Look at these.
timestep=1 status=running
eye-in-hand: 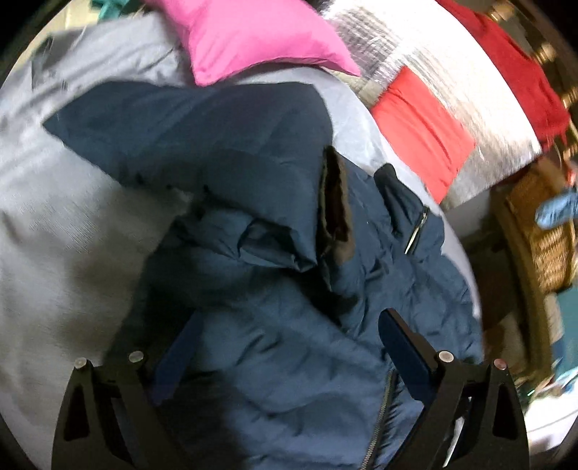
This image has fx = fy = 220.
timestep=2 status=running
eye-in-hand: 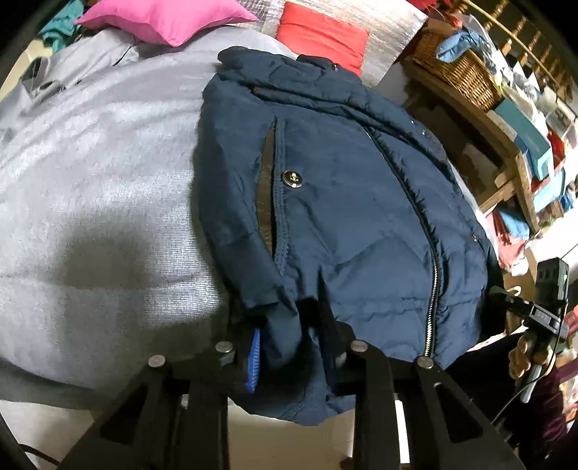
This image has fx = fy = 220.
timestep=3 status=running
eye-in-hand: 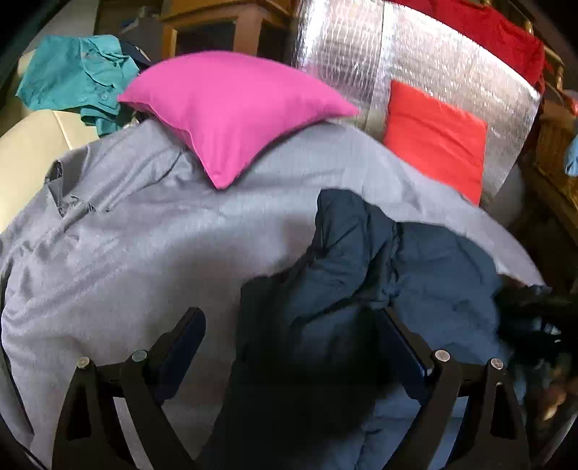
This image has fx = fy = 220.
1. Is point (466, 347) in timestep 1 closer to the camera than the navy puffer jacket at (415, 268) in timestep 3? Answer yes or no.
no
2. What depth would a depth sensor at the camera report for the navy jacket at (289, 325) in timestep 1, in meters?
roughly 0.157 metres
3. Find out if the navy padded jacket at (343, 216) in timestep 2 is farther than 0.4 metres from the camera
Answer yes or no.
no
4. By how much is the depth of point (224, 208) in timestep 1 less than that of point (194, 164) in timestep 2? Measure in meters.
0.032 metres
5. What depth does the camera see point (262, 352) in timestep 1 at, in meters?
roughly 0.137 metres
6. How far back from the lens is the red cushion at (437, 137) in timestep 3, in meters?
roughly 0.523 metres
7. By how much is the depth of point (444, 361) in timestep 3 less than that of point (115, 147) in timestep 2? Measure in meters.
0.071 metres
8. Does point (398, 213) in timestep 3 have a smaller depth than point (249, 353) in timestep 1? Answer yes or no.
no
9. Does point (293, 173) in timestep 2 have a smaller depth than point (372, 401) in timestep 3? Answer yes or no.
no
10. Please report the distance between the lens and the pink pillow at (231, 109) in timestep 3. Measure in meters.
roughly 0.255 metres
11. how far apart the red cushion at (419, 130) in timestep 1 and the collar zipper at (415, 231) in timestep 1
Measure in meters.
roughly 0.496 metres
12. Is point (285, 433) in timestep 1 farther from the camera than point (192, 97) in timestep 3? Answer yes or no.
no
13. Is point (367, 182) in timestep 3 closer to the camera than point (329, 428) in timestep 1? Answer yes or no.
no
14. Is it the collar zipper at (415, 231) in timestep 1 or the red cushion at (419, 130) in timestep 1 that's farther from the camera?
the red cushion
